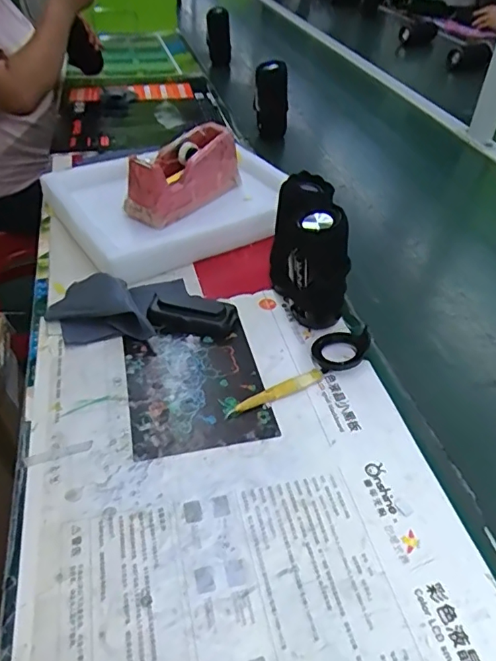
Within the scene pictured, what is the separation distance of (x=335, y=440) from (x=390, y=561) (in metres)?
0.125

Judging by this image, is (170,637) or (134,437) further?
(134,437)

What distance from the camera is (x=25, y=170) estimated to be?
4.215ft

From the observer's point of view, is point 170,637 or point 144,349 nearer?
point 170,637

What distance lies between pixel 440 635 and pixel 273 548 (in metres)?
0.139

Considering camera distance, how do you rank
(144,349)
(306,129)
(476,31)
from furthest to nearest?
(476,31), (306,129), (144,349)

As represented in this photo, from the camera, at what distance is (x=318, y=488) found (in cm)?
47.1

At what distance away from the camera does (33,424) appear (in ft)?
1.700

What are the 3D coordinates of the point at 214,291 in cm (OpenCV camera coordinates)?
(-5.1, -5.9, 78.2)

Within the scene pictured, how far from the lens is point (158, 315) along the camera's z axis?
630mm

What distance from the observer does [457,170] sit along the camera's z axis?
1256 millimetres

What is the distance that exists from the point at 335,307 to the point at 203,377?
0.592ft

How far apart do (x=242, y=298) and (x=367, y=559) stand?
0.363 metres

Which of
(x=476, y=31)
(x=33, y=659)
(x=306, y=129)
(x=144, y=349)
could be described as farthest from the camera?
(x=476, y=31)

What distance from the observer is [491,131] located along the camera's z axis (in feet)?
3.813

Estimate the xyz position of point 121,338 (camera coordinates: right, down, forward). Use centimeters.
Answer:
(-15.1, 1.0, 61.4)

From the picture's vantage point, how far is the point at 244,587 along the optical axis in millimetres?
406

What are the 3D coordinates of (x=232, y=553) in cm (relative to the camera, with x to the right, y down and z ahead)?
(-1.3, 18.5, 42.5)

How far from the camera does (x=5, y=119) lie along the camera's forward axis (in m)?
1.175

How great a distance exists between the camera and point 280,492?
468 millimetres

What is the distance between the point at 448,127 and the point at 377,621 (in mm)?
1165

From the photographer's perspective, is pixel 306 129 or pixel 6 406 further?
pixel 306 129

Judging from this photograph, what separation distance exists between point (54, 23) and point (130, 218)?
547 millimetres
